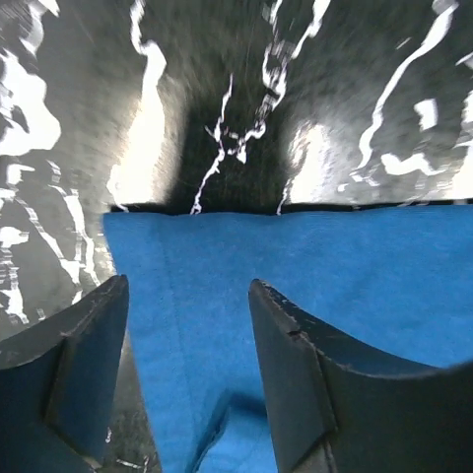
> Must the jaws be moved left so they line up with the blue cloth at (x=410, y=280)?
no
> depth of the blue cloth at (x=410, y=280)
177 millimetres
